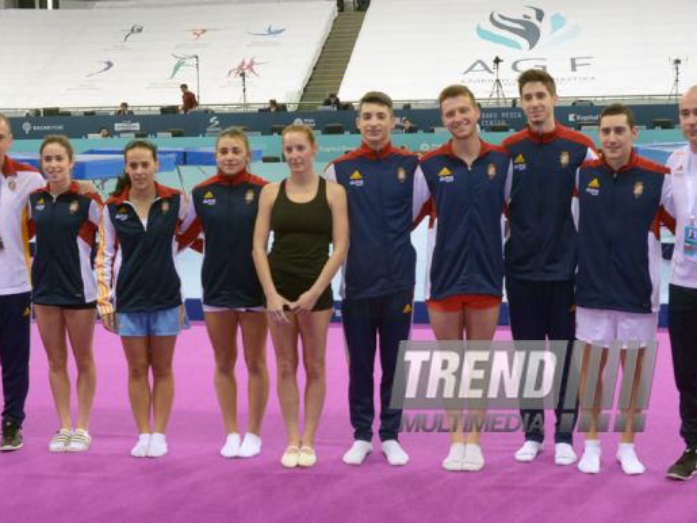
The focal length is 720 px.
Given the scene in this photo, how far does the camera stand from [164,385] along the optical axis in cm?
348

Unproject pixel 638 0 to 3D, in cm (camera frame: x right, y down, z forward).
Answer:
(879, -791, 2209)

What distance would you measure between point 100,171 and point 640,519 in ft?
21.3

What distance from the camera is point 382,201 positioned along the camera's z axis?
3.26 m

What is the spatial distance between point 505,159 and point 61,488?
7.88 ft

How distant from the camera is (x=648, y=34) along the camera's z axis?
2064 cm

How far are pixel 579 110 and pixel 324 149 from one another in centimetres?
528

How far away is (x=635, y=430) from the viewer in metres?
3.31

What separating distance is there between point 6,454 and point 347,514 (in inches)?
69.0

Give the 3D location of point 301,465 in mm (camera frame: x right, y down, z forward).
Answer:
(-213, 916, 3256)

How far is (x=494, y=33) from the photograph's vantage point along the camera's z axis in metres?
21.5

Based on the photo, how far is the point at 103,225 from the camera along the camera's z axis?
3.42 m

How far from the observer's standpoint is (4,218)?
3.54 m

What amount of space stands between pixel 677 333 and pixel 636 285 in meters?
0.27

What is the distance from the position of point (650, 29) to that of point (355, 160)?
20.5 metres

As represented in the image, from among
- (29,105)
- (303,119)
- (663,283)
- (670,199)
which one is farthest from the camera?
(29,105)

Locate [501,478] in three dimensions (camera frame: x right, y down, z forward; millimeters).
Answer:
(657, 933, 3120)

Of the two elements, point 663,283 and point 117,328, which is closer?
point 117,328

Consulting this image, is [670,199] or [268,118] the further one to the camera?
[268,118]

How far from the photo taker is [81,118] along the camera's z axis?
16.1 metres

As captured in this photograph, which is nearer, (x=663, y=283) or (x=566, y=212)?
(x=566, y=212)

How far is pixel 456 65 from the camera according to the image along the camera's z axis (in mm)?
20501

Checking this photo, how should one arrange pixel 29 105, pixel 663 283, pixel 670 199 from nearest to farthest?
pixel 670 199 → pixel 663 283 → pixel 29 105
